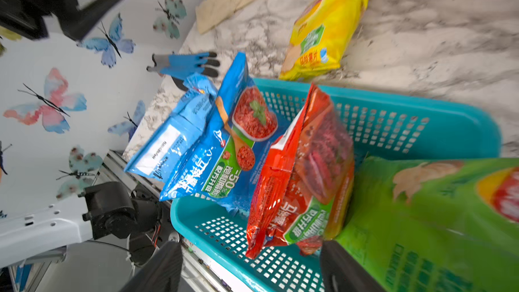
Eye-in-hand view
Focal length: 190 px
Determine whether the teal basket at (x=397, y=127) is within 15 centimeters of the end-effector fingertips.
no
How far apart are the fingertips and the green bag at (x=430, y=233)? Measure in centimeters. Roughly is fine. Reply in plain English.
The straight-line distance between the gripper tips and the green bag at (x=430, y=233) is 14 centimeters.
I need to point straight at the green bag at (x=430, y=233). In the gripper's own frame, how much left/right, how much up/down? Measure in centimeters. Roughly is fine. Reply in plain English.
Aligning the claw with the green bag at (x=430, y=233) in the tool frame takes 14 centimeters to the right and 3 centimeters down.
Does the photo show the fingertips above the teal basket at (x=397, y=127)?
No.
